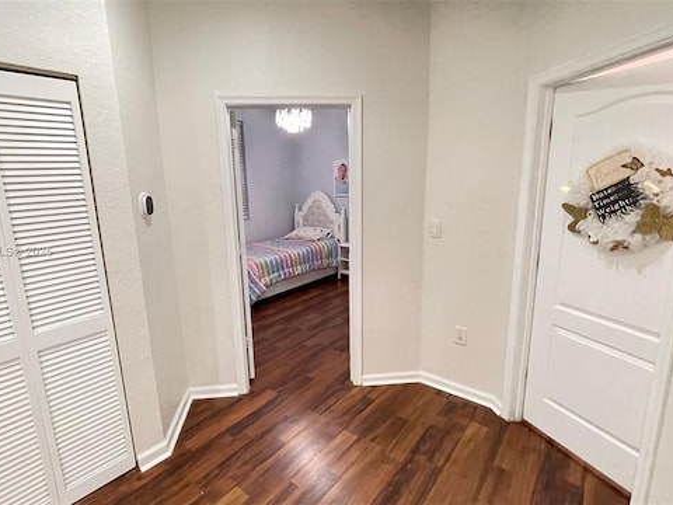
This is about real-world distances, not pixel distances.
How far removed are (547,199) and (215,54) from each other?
205 centimetres

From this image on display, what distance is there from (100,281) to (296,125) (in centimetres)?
340

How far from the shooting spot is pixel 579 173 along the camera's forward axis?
1.81m

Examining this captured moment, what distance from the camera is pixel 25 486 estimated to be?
1.51 meters

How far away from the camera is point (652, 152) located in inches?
61.6

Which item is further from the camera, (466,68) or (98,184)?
(466,68)

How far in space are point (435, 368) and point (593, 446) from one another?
98 cm

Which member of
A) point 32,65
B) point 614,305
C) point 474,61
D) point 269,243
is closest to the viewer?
point 32,65

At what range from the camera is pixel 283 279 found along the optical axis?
15.2 ft

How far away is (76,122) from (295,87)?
121 cm

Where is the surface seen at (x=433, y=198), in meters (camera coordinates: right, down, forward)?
(0.64, -0.36, 2.43)

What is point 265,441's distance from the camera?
2.13 metres

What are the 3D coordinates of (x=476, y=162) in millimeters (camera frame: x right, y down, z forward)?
(832, -545, 2222)

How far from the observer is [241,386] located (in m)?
2.56

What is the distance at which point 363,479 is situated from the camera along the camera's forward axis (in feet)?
6.14

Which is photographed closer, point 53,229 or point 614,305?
point 53,229

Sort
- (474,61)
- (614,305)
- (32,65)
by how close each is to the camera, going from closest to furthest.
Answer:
(32,65), (614,305), (474,61)

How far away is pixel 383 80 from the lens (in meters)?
2.28

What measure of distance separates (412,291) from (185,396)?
172cm

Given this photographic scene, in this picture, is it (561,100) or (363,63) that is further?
(363,63)

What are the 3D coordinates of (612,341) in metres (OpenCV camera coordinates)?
(1.30, 0.42, 1.78)

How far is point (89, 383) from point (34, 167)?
0.99 metres

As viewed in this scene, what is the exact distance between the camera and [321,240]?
5428 millimetres
